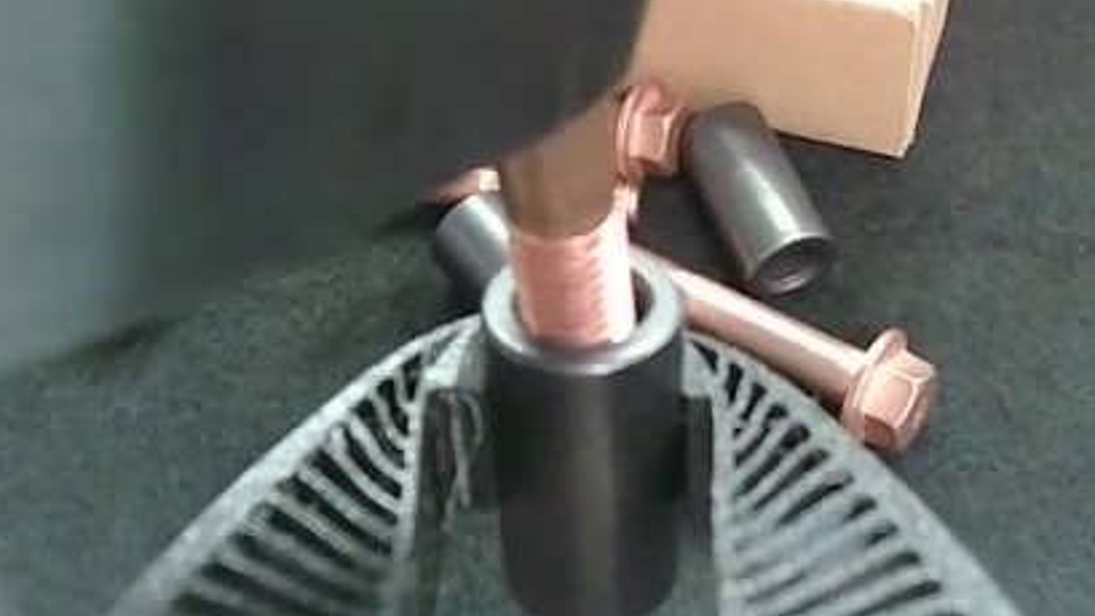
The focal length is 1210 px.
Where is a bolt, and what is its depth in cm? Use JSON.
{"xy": [649, 116], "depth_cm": 23.9}
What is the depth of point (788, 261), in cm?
22.3
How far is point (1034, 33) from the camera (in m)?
0.262
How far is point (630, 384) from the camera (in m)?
0.109
